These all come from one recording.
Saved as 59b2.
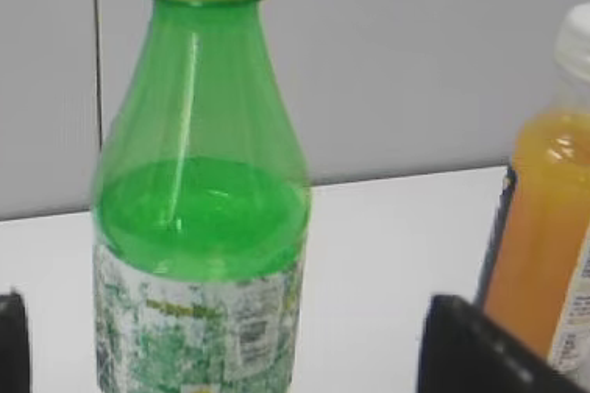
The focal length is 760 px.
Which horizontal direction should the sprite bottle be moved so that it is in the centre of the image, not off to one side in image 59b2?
right

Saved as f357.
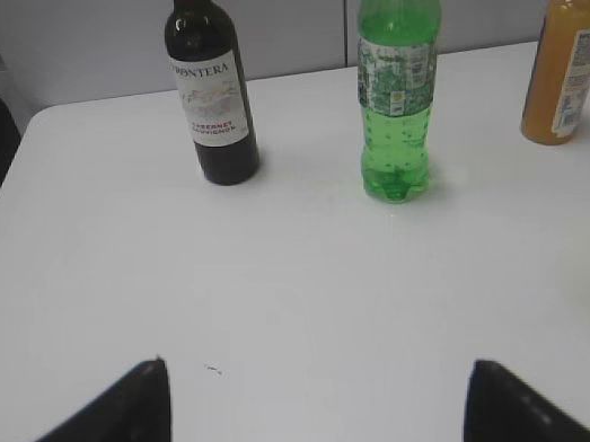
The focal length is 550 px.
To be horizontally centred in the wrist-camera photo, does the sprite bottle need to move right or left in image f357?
left

